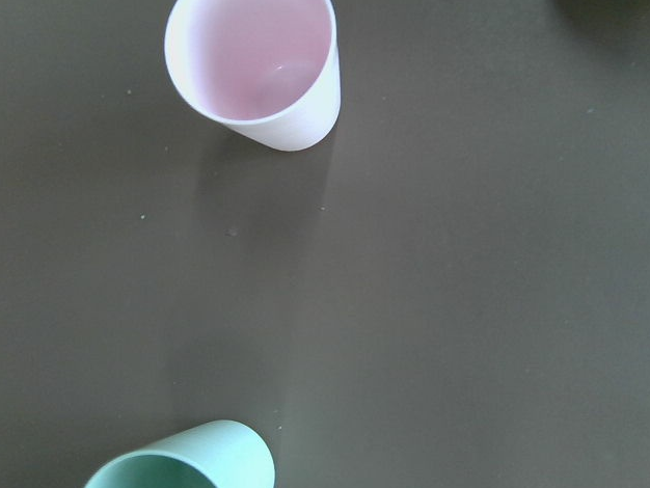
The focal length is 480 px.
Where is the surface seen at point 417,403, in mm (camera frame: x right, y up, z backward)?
(50, -86, -258)

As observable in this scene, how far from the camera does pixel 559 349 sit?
24.8 centimetres

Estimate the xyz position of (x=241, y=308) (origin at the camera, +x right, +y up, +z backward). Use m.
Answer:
(-0.049, -0.038, -0.280)

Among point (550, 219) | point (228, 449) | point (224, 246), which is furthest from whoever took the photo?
point (224, 246)

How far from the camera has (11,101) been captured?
320 millimetres

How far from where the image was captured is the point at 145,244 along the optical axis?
294 mm

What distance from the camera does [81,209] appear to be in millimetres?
304

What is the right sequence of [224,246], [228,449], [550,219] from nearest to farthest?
1. [228,449]
2. [550,219]
3. [224,246]

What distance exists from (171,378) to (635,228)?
0.877 feet

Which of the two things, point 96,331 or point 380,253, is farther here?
point 96,331

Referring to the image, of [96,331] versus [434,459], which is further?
[96,331]

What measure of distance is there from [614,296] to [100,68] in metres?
0.33

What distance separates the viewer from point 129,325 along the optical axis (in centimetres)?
29.1

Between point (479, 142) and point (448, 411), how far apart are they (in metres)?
0.15

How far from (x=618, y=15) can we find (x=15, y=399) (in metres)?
0.42

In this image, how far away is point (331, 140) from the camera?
27.8cm

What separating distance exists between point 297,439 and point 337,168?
154 mm

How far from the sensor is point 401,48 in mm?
275

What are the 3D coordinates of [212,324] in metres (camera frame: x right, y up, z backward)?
(-0.066, -0.047, -0.282)

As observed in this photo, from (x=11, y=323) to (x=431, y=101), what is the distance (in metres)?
0.29

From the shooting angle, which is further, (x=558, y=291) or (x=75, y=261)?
(x=75, y=261)

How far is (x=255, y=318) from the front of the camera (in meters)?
0.28

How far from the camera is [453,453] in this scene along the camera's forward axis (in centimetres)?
25.3
